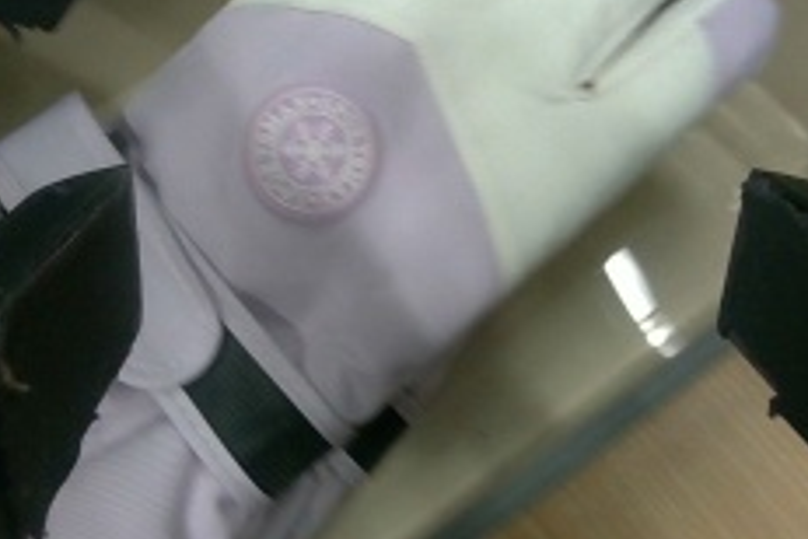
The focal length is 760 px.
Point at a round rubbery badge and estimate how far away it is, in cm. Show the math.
Position in the image: (313, 134)
Edges: (313, 89), (313, 218)
Size in the image = 218 - 89 = 129 px
Real size: about 2.8 cm
Depth = focal length * real size / size in the image = 760 * 2.8 / 129 = 16.5 cm
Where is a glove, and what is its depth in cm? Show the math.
Position in the image: (442, 82)
Edges: (185, 47), (473, 317)
Size in the image = sqrt((473 - 185)^2 + (317 - 47)^2) = 395 px
Real size: about 9.2 cm
Depth = focal length * real size / size in the image = 760 * 9.2 / 395 = 17.7 cm
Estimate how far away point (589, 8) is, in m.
0.174
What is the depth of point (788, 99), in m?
0.232
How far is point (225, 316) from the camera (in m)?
0.157
